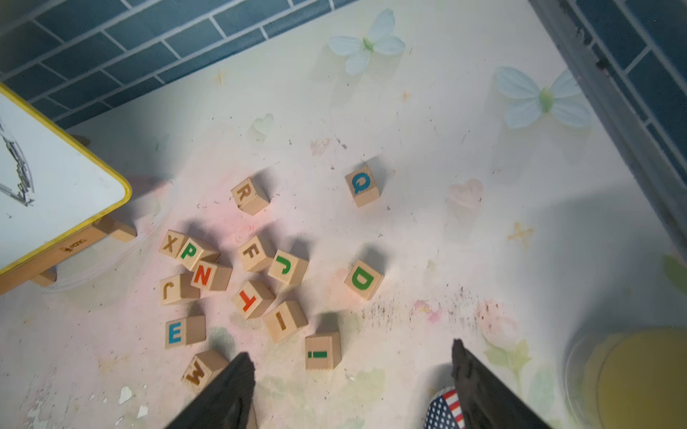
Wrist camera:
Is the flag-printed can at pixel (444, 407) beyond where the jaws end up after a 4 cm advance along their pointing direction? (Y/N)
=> Y.
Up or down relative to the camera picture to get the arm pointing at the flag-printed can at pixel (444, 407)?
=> Going by the hand-eye camera, the hand must shift toward the flag-printed can at pixel (444, 407) down.
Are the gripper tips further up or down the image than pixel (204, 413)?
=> In the image, the gripper tips appear further up.
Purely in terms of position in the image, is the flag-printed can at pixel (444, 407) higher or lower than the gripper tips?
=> The flag-printed can at pixel (444, 407) is lower in the image.
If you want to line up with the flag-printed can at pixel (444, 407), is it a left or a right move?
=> To grasp the flag-printed can at pixel (444, 407), the jaws have to slide right.
